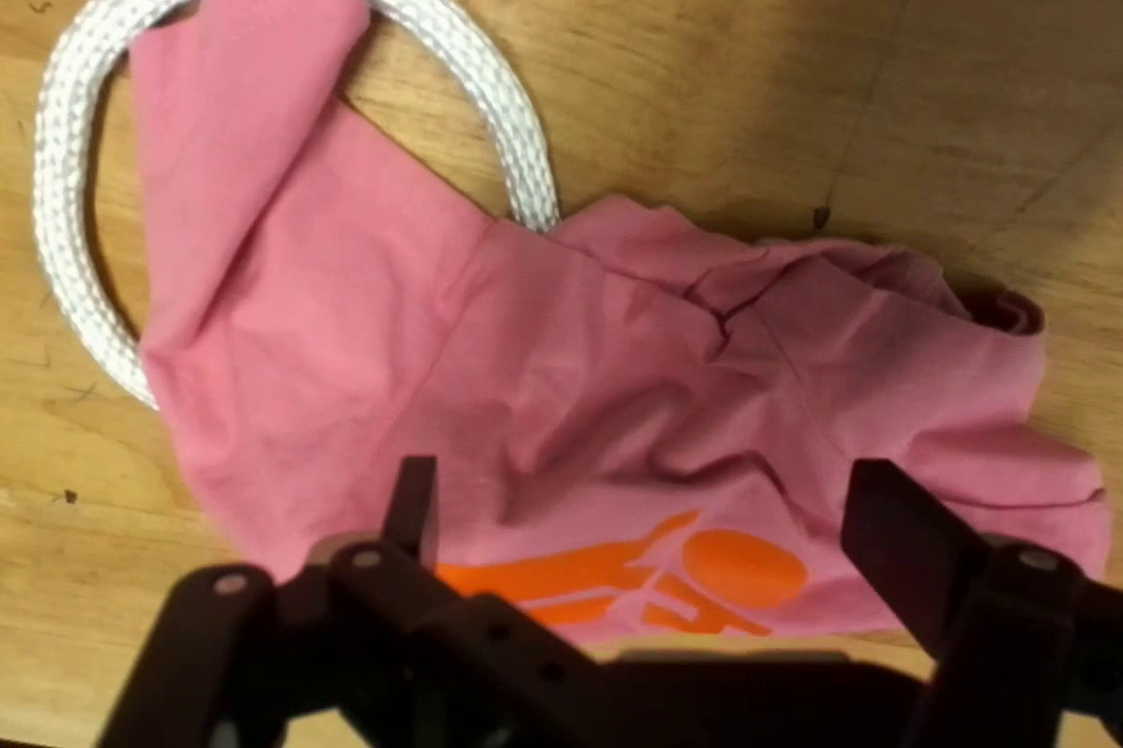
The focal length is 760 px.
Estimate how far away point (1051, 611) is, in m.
0.097
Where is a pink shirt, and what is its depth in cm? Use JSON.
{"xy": [497, 354], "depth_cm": 22.2}
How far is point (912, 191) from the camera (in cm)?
21.0
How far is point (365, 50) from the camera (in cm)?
20.2
